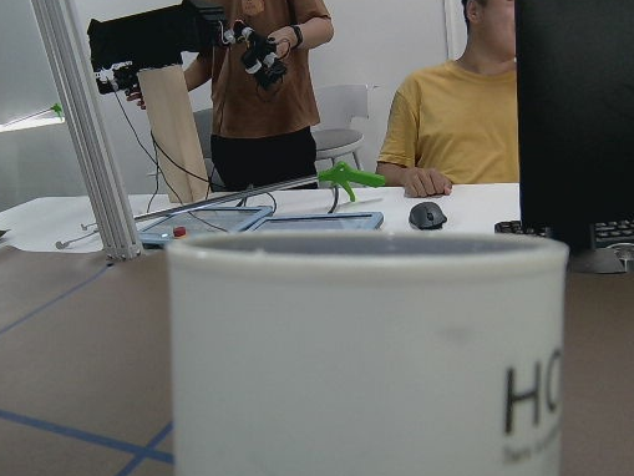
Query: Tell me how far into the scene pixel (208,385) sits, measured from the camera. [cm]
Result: ~12.2 cm.
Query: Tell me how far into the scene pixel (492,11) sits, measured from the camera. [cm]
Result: ~144.1 cm.
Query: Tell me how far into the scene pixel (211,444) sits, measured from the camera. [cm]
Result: ~12.3 cm.
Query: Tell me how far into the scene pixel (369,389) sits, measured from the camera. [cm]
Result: ~11.3 cm.
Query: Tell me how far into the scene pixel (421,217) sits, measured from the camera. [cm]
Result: ~119.1 cm.
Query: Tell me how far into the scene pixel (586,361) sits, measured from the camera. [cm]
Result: ~53.4 cm.
